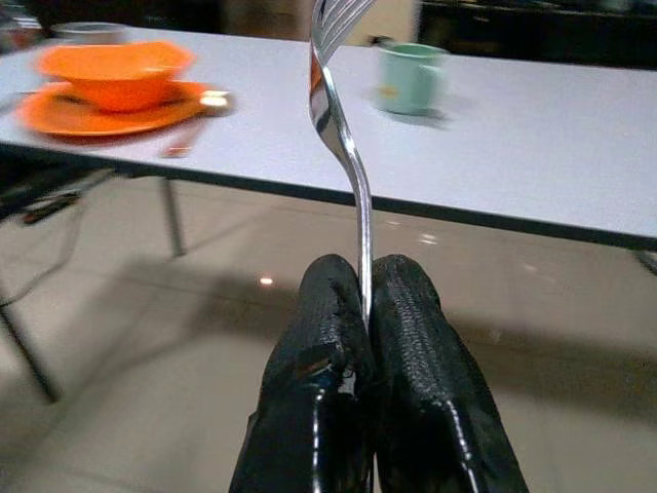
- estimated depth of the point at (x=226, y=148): 46.9cm.
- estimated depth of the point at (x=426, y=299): 7.5cm.
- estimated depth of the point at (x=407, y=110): 57.6cm.
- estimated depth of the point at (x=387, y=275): 8.3cm.
